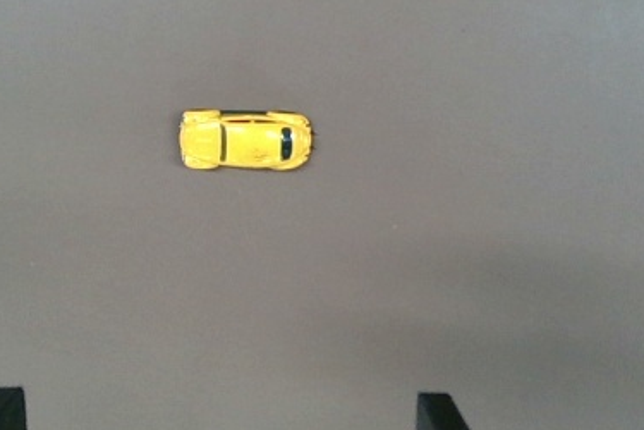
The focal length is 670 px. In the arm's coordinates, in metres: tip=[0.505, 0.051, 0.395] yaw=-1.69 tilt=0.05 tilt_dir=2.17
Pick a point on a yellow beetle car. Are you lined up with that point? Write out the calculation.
Yellow beetle car: pixel (268, 140)
Spot straight below the gripper: (269, 170)
Gap right in the picture ≈ 0.000 m
Gap up in the picture ≈ 0.025 m
Picture right, in the arm's axes = (cos(yaw), sin(yaw)) = (cos(-1.69), sin(-1.69)) = (-0.119, -0.993)
Picture up, in the arm's axes = (-sin(yaw), cos(yaw)) = (0.993, -0.119)
Move = gap right × picture right + gap up × picture up = 0.000 × (-0.119, -0.993) + 0.025 × (0.993, -0.119) = (0.025, -0.003) m
Goal = tip + move = (0.505, 0.051) + (0.025, -0.003) = (0.530, 0.048) m
Distance to move = √(0.025² + (-0.003)²) = 0.025 m
Lined up (within 0.02 m)? 0.025 ≥ 0.02, so no
